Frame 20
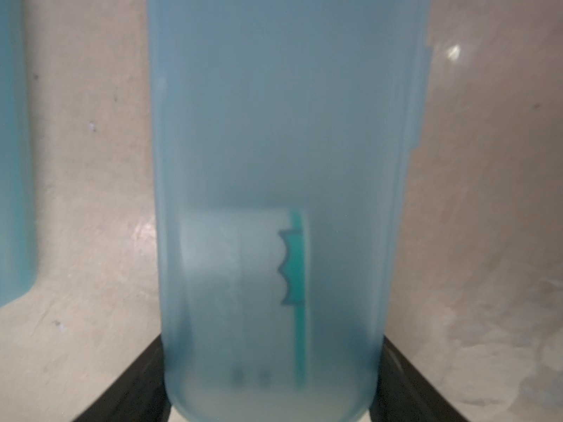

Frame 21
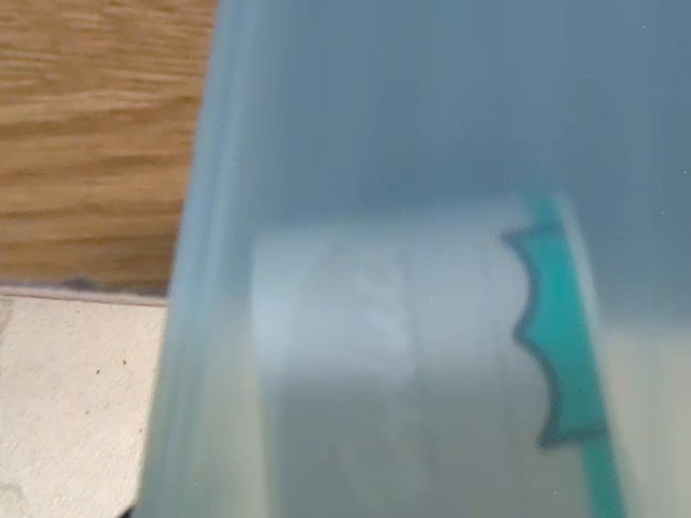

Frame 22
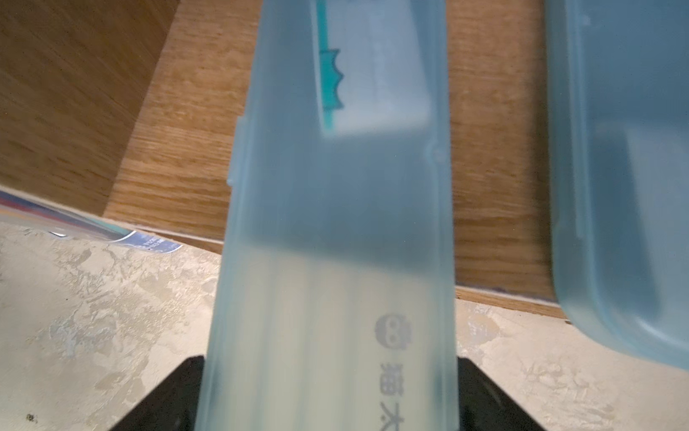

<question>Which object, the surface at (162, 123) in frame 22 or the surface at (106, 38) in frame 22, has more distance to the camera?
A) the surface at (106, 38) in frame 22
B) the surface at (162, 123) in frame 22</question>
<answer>B</answer>
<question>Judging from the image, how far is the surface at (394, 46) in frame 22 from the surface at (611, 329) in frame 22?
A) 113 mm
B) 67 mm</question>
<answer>A</answer>
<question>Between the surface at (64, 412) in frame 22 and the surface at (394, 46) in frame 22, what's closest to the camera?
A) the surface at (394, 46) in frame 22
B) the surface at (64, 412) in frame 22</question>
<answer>A</answer>
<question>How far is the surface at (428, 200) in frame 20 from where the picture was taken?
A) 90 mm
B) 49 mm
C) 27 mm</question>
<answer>A</answer>
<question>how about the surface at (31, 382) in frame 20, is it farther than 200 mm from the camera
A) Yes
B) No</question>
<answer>B</answer>
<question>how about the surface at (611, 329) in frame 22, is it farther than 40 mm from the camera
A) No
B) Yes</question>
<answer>B</answer>
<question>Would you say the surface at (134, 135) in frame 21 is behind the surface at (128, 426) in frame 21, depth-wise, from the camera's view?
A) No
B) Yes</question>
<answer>A</answer>
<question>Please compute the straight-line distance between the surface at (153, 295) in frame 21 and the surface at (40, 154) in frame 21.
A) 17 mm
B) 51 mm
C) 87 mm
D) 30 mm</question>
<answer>D</answer>
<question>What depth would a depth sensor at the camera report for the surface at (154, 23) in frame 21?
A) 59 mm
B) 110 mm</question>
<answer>B</answer>
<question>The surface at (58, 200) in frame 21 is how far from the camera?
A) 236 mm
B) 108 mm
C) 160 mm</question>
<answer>B</answer>
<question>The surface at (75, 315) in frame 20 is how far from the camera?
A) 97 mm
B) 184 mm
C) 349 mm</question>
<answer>A</answer>
